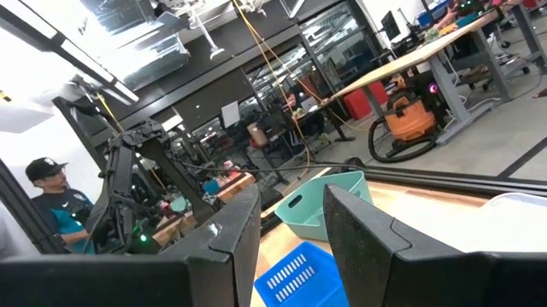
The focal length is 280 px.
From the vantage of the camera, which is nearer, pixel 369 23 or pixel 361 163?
pixel 361 163

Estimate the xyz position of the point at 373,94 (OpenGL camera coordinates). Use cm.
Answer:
(126.6, 71.3, -347.4)

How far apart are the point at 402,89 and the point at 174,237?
9.013 feet

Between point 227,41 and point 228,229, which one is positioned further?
point 227,41

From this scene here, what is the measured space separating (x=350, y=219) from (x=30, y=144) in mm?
3321

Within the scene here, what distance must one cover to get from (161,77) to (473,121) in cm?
419.9

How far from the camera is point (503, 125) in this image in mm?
2275

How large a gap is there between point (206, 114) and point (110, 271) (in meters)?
4.66

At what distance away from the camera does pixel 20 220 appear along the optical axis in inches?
24.72

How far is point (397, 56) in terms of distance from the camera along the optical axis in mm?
3705

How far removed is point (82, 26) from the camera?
2732mm

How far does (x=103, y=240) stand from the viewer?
1.548 ft

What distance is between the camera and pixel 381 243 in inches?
2.51

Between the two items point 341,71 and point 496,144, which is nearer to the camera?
point 496,144

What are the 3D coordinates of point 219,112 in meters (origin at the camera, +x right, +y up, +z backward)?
(-0.858, 0.642, -4.573)

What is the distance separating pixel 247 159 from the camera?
4.38 m

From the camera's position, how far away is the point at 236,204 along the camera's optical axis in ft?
0.28

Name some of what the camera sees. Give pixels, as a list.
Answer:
- dark cap (39, 169)
